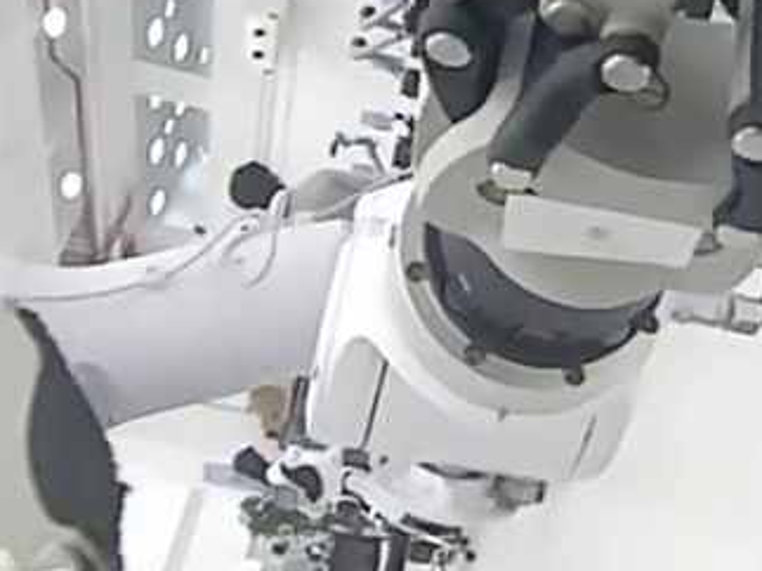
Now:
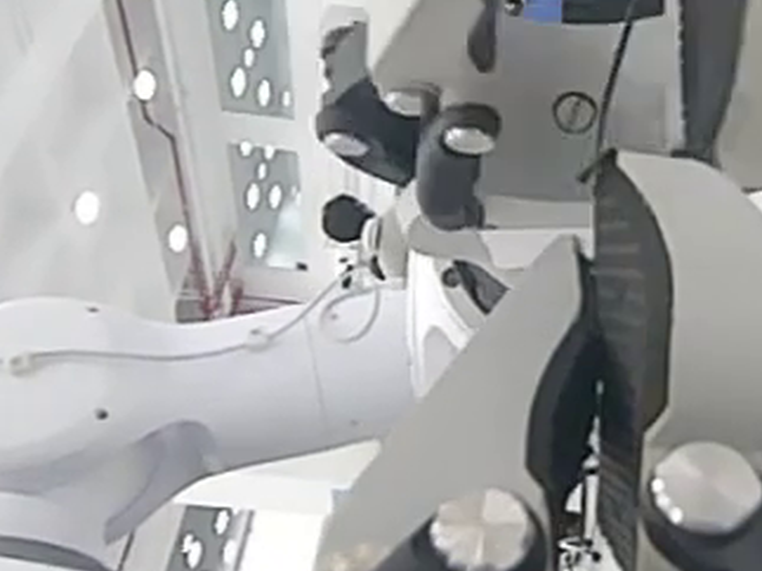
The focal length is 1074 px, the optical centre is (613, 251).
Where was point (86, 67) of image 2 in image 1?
out of view
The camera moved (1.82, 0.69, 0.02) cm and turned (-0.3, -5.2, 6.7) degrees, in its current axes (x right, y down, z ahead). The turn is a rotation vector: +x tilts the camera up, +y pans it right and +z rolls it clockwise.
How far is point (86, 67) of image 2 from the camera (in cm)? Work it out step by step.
In image 1: out of view, so can't triangulate
Depth ≈ 554.2 cm
